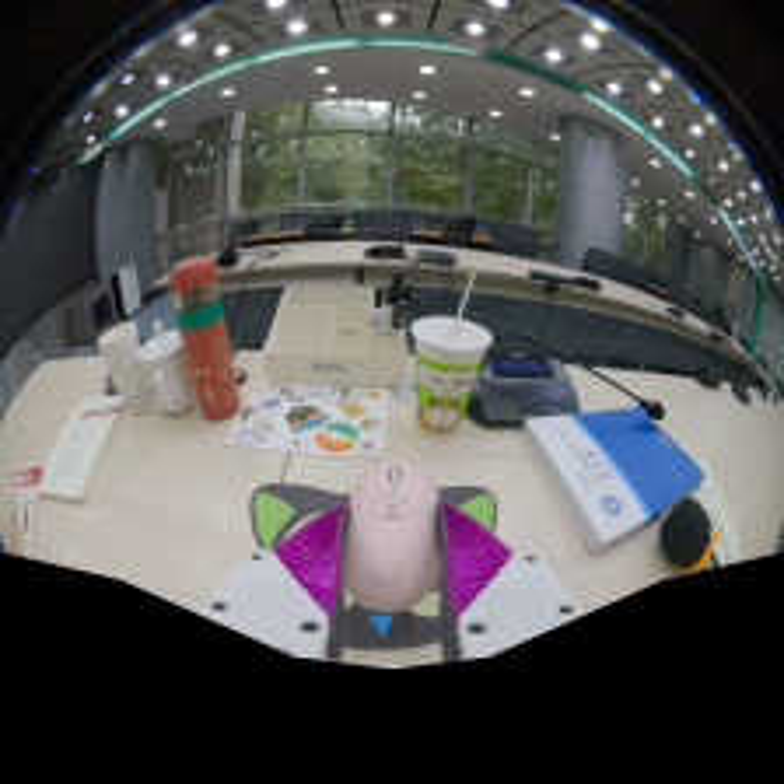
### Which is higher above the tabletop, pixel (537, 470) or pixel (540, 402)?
It's pixel (540, 402).

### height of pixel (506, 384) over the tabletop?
Its height is 4.0 cm.

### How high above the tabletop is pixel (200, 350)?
It's 11.1 cm up.

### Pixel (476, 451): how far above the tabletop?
Its height is 0.0 cm.

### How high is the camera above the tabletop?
The camera is at 26.2 cm.

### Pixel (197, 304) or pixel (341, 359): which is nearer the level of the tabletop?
Pixel (341, 359) is lower.

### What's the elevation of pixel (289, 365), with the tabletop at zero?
Its height is 3.5 cm.

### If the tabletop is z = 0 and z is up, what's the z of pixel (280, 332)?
It's 6.8 cm up.

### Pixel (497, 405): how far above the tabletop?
It's 2.6 cm up.

